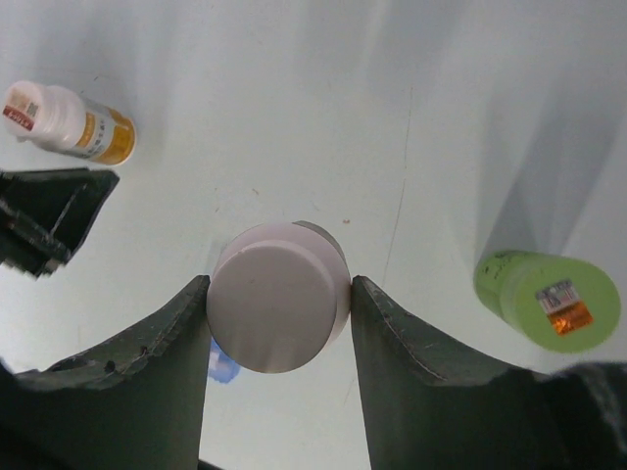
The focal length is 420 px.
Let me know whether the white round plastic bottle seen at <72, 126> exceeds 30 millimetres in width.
Yes.
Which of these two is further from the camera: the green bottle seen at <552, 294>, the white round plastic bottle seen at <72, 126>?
Looks like the white round plastic bottle.
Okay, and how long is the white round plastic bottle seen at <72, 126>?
Estimated 10.3 centimetres.
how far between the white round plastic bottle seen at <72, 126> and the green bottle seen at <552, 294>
Around 32.5 centimetres, point to point.
